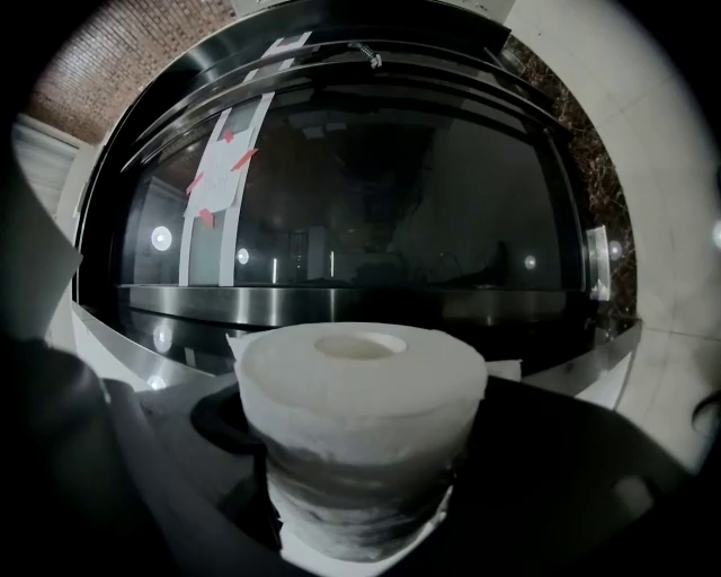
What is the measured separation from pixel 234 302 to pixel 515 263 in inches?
28.07

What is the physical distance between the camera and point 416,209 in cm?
35.8

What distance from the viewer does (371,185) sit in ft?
1.19

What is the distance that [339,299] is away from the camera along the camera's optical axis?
344mm

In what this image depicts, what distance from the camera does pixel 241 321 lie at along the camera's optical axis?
0.36 meters

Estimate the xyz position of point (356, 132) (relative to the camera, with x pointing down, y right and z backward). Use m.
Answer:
(-0.419, -0.015, -0.364)

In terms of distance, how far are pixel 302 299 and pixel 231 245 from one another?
0.26 m

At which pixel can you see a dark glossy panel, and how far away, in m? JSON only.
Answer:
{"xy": [373, 191], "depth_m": 0.361}

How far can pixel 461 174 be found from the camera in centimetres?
35.4

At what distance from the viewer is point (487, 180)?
351 mm

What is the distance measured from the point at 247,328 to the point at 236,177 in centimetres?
42.8

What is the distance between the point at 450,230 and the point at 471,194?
0.412ft

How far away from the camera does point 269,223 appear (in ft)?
1.22

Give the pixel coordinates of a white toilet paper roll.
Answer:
(361, 388)

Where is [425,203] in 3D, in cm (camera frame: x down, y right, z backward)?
(-19.5, 14.6, -35.7)

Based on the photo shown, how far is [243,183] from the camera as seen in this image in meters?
0.37
